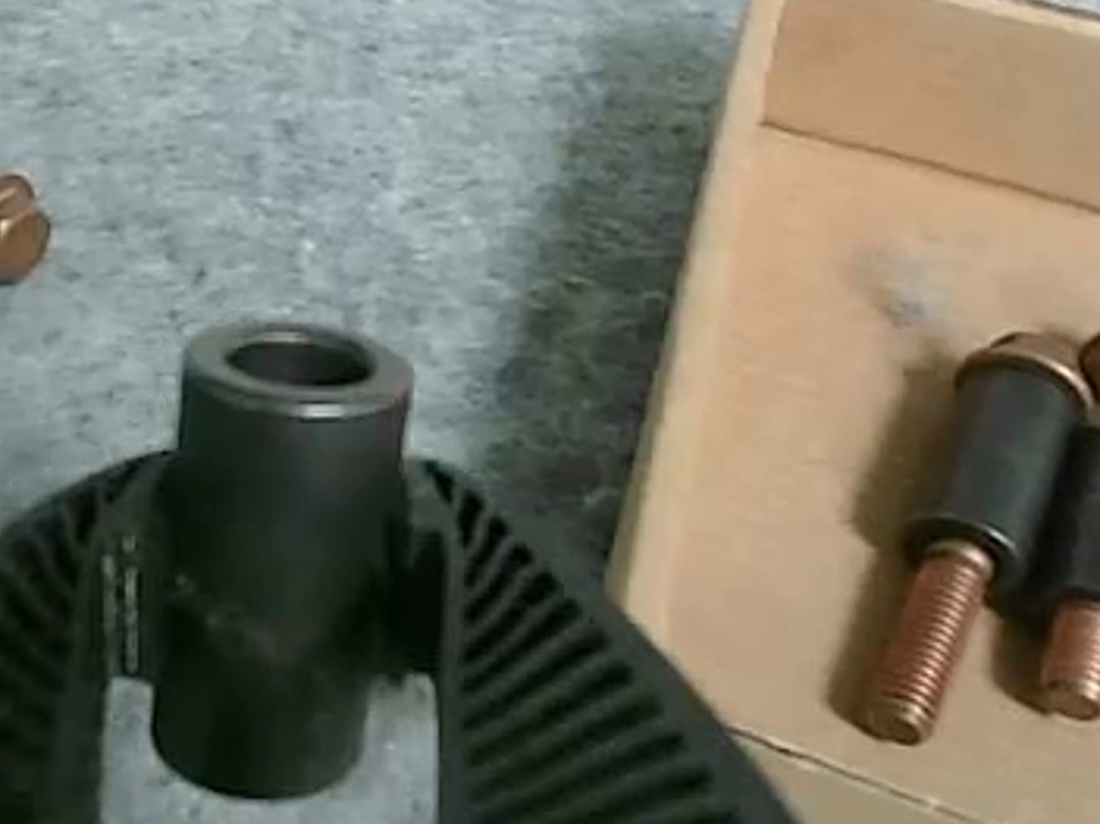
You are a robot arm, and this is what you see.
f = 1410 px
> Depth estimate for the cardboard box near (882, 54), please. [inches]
10.4 in
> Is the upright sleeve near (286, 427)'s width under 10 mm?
no
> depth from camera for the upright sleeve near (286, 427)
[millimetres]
114 mm
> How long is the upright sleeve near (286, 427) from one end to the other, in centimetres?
4.1 cm
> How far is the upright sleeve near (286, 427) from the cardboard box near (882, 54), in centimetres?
18.9 cm
